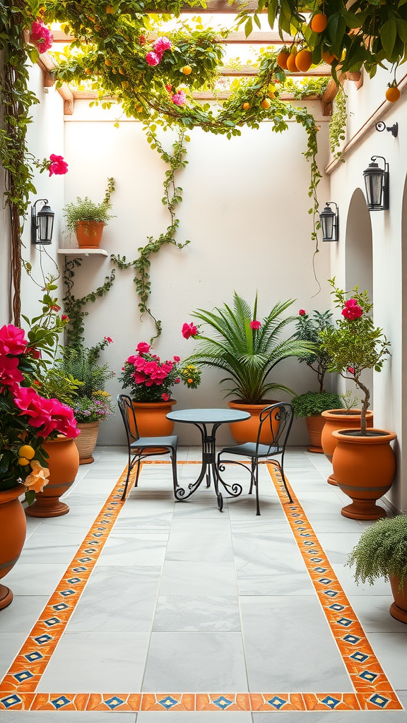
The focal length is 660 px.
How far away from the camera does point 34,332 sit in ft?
11.2

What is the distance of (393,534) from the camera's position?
2.97 m

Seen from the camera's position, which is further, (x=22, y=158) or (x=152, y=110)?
(x=152, y=110)

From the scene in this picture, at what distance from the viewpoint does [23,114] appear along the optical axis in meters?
4.90

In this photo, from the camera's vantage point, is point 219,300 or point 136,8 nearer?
point 136,8

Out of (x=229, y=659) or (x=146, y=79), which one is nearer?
(x=229, y=659)

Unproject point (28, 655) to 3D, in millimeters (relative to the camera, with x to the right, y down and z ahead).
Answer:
(-722, 1216, 2715)

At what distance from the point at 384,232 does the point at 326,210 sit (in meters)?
2.14

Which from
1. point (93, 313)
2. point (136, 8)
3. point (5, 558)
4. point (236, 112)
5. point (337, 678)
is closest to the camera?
point (337, 678)

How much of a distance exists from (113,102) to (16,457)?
5021 mm

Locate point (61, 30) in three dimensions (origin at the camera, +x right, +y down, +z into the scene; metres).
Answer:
(-1.21, -2.83, 5.60)

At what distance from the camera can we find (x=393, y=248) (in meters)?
4.71

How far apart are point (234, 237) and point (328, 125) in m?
1.69

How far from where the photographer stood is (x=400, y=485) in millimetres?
4477

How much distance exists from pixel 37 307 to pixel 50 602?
11.2ft

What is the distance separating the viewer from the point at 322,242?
25.4 feet

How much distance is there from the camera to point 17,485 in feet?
10.7

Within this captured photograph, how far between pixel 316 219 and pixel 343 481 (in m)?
4.00

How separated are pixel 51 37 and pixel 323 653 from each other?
4936mm

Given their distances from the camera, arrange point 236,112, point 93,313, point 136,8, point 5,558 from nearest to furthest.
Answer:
point 5,558, point 136,8, point 236,112, point 93,313

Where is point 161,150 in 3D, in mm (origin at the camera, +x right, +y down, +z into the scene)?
(-478, -2406, 7473)

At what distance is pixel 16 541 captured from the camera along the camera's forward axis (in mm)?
3170

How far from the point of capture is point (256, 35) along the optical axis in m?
5.93
